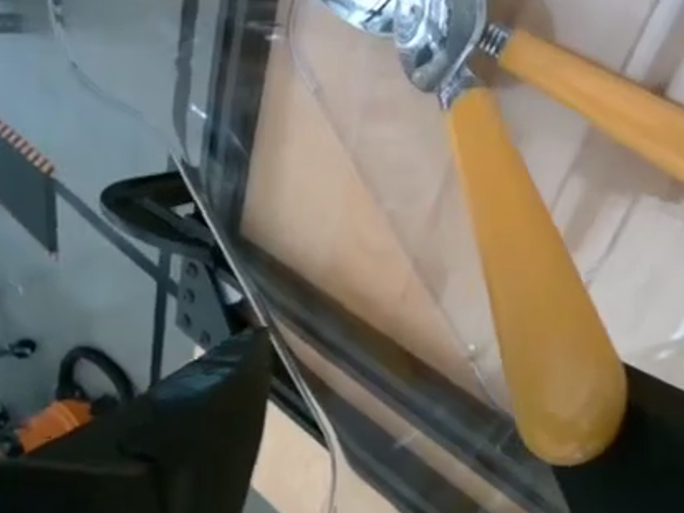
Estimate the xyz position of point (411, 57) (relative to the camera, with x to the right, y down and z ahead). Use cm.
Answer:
(2.7, -7.6, 20.6)

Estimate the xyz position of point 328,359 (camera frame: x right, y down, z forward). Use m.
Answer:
(-0.007, 0.053, 0.274)

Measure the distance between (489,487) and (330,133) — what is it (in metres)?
0.179

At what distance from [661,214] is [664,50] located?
2.05 inches

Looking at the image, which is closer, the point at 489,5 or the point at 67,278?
the point at 489,5

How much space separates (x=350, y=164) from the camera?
0.838 ft

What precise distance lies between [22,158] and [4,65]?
0.415 meters

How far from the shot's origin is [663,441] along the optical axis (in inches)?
2.59

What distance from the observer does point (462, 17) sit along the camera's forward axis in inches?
7.57

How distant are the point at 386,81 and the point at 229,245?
0.132 meters

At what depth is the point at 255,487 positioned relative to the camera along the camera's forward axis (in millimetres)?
391

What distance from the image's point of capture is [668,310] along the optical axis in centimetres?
18.4

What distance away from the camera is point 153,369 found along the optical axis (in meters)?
2.336

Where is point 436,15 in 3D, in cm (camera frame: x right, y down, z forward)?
(3.4, -8.8, 19.6)

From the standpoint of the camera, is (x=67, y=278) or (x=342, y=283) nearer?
(x=342, y=283)

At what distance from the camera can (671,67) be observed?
0.167 metres

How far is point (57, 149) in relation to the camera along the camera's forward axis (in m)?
2.331

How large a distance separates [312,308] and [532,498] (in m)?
0.137

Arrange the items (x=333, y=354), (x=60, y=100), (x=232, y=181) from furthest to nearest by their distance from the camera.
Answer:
(x=60, y=100), (x=232, y=181), (x=333, y=354)

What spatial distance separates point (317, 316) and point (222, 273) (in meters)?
0.071

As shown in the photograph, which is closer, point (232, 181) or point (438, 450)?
point (438, 450)

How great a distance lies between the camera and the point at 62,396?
9.954 feet

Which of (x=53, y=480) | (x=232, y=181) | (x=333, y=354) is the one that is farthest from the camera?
(x=232, y=181)
